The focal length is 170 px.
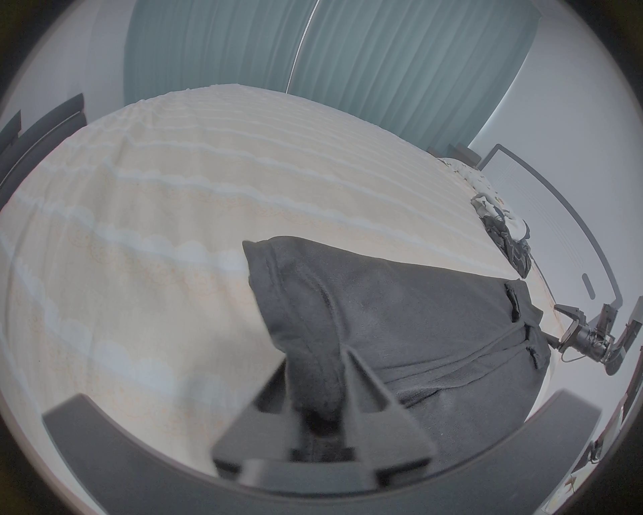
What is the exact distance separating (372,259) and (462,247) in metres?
0.23

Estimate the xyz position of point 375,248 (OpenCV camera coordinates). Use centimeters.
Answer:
(5.4, -0.9, 16.7)

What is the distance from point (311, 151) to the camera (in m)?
0.26

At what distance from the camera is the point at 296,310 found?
11.3 cm

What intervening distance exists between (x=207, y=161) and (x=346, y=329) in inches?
8.85

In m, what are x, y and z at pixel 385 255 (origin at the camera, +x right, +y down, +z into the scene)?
(0.064, -0.002, 0.167)

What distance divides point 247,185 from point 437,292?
0.23 m

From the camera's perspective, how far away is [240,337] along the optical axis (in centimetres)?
8.6

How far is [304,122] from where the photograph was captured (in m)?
0.37

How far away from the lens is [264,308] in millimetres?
101

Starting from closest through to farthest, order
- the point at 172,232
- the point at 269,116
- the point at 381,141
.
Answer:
the point at 172,232 < the point at 269,116 < the point at 381,141

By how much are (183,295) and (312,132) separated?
15.48 inches

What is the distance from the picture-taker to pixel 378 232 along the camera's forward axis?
0.608 feet

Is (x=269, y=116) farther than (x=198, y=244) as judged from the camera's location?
Yes

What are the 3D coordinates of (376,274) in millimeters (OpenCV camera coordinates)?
(50, 15, 153)

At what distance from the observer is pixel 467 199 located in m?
0.58

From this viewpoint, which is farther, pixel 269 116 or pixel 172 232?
pixel 269 116

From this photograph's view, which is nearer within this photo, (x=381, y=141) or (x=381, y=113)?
(x=381, y=141)

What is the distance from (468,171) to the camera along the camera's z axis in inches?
35.40

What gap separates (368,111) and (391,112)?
0.21 meters

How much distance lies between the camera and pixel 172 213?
0.11m

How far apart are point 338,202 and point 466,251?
0.25 meters

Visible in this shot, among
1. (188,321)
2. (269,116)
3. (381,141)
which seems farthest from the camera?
(381,141)
